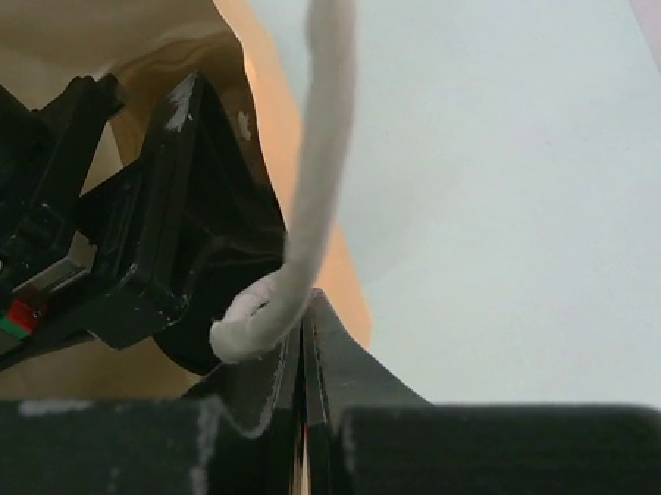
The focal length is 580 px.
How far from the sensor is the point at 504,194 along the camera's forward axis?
0.52m

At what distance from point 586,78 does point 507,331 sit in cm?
26.8

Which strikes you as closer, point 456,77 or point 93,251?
point 93,251

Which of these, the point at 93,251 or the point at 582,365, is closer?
the point at 93,251

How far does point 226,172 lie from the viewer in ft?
0.70

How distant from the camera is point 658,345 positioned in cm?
57.0

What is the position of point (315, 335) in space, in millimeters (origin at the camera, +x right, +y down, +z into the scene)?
(-3, 16, 107)

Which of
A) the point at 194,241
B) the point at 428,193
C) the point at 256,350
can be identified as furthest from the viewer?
the point at 428,193

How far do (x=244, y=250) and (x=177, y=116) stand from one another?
0.216 feet

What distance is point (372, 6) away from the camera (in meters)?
0.49

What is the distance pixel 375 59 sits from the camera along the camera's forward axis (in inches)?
19.09

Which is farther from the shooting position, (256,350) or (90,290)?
(90,290)

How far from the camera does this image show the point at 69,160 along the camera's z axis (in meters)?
0.14

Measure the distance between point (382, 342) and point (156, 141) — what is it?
0.33 metres

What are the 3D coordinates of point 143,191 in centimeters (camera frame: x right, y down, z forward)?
(-4.6, -1.4, 14.0)

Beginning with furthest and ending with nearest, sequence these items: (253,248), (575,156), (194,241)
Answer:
1. (575,156)
2. (253,248)
3. (194,241)

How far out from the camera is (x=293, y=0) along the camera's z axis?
462mm

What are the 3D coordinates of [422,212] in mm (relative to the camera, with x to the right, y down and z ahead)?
(77, -30, 487)

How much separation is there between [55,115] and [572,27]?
0.55 m

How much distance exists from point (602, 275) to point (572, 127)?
145 mm

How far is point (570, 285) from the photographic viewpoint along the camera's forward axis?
538 millimetres

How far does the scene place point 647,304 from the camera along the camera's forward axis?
57.0 centimetres

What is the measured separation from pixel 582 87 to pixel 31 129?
1.789 ft
